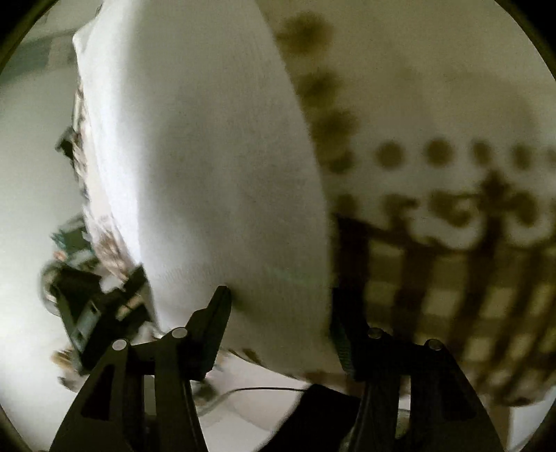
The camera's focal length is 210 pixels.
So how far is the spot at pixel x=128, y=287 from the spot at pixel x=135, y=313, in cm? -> 4.7 cm
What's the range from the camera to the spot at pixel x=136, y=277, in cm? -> 22.0 cm
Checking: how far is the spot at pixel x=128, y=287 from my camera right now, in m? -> 0.216 m
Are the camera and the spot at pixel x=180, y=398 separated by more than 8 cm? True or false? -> False
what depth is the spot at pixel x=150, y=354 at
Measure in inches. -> 2.5 in
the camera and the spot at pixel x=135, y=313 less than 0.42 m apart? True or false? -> True
